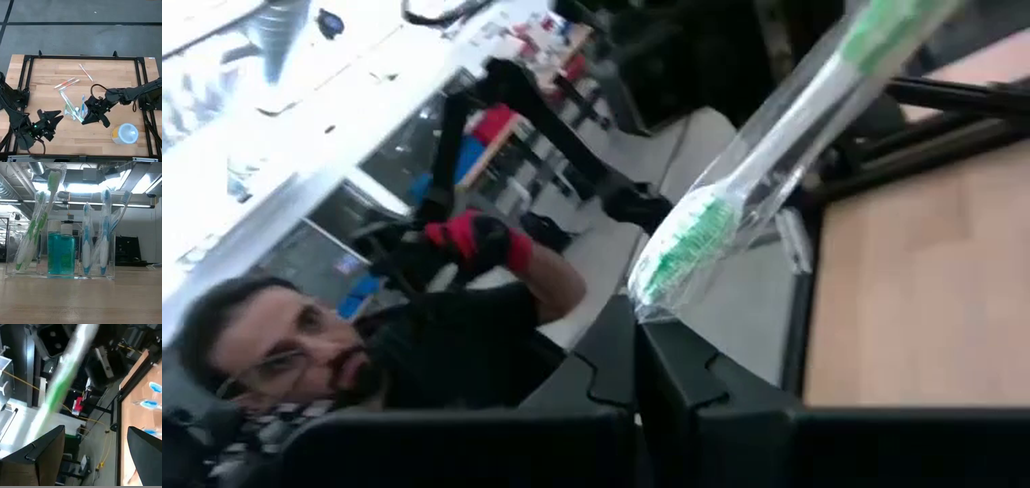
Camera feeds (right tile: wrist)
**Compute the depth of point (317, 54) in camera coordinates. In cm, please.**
400.2

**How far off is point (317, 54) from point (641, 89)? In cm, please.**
485.6

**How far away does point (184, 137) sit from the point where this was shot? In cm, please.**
342.3

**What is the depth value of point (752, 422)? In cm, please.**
4.5

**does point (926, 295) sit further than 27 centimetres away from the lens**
Yes

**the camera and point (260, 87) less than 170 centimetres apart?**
No

